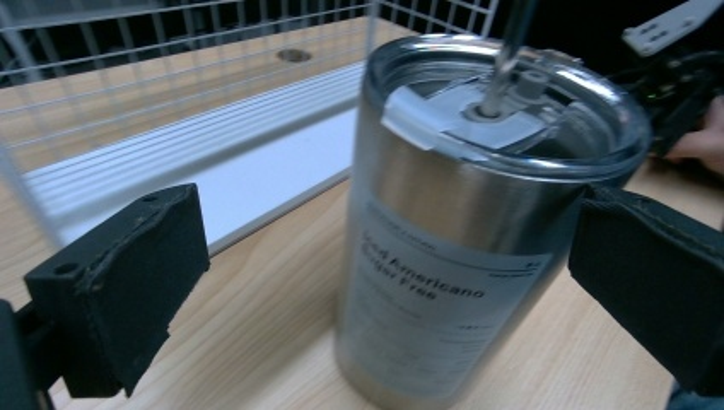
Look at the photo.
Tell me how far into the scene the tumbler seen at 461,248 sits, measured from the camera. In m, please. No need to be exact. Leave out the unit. 0.12
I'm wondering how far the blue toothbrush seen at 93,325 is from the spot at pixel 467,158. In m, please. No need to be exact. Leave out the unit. Not visible.
